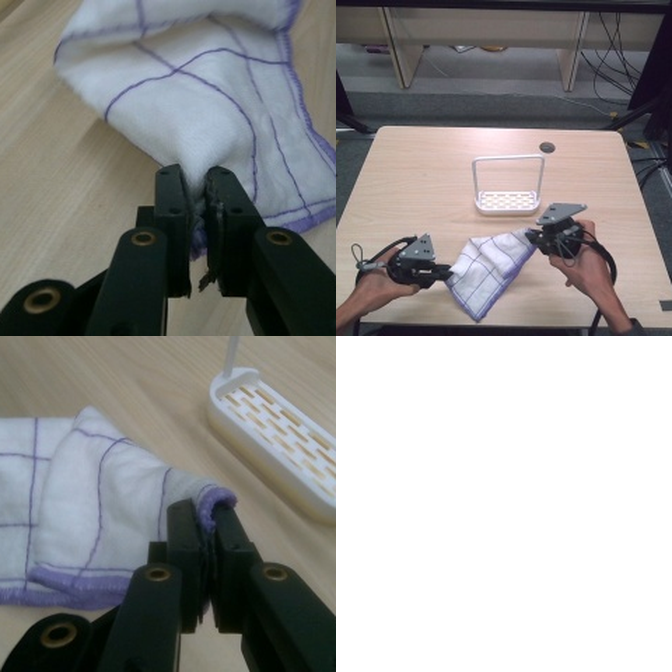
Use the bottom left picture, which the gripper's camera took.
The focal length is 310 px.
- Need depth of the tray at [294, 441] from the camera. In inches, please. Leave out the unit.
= 10.0
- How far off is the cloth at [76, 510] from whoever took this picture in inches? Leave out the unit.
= 6.9
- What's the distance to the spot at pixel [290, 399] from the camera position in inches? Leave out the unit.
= 11.5
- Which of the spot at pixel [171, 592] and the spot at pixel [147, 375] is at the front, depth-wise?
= spot at pixel [171, 592]
